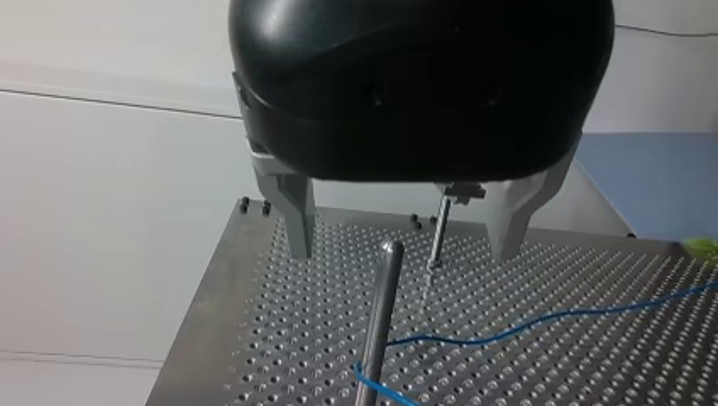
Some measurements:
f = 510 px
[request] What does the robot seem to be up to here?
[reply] It may be reaching toward something on the work surface, but the exact task isn't clear from this photo.
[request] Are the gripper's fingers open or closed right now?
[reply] The fingers are open, with a wide gap between them.
[request] Nearer to camera: the upright post at (381, 322), or the spot at (669, 342)?
[reply] upright post at (381, 322)
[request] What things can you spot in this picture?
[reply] A gripper, a metal surface with holes, a metal rod, a thinner rod with a fitting on top, and a blue cable.
